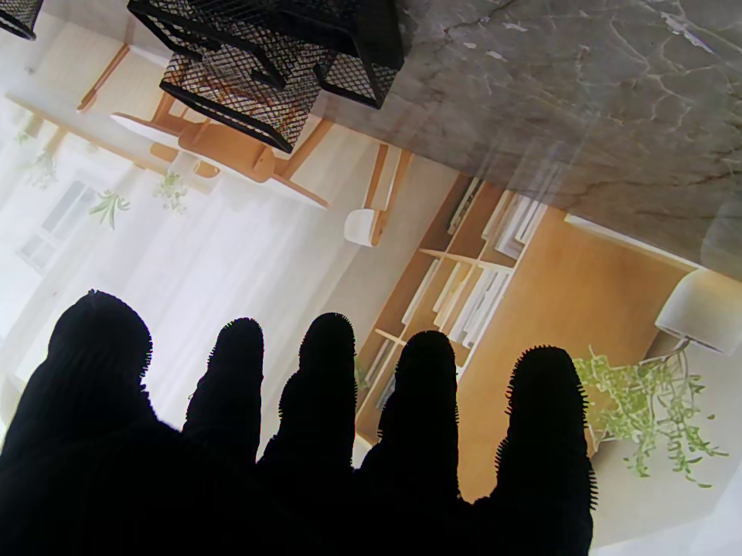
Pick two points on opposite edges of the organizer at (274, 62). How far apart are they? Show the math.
Actual span ≈ 17.3 cm
Edges: (163, 76), (395, 76)
Span in the image = 395 − 163 = 232 px
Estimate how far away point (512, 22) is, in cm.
22.3
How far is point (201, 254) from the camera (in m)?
0.57
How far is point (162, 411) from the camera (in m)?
0.54
